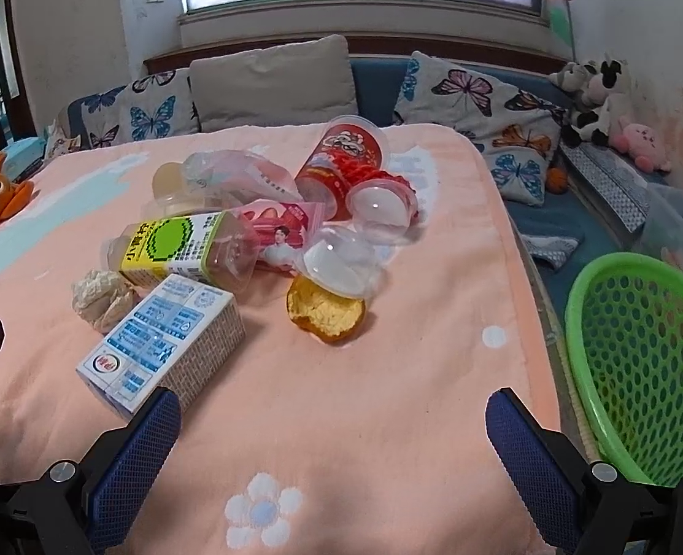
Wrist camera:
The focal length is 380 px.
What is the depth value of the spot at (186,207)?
0.318m

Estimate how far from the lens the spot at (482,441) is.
0.200m

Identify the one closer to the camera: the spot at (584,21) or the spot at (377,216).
the spot at (377,216)

